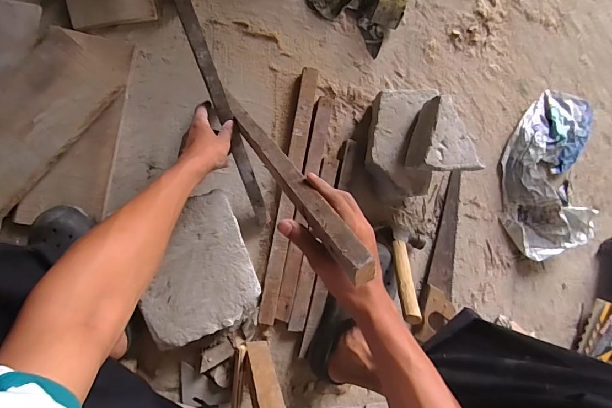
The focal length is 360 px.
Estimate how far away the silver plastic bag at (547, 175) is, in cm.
78.0
